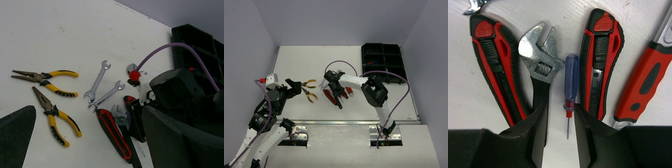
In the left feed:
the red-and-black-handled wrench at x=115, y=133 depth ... 45.4 cm
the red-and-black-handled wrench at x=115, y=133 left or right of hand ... right
